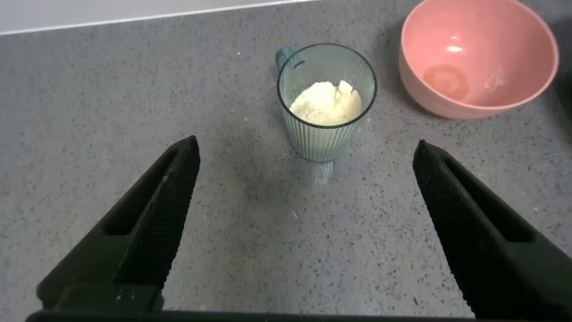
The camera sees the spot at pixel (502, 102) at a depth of 30 centimetres.
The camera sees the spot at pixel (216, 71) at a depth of 39 centimetres.
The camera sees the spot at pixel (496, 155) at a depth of 32 centimetres.
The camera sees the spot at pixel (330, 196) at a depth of 32 centimetres.
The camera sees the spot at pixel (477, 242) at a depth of 8 centimetres.
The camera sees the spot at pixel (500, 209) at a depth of 8 centimetres.
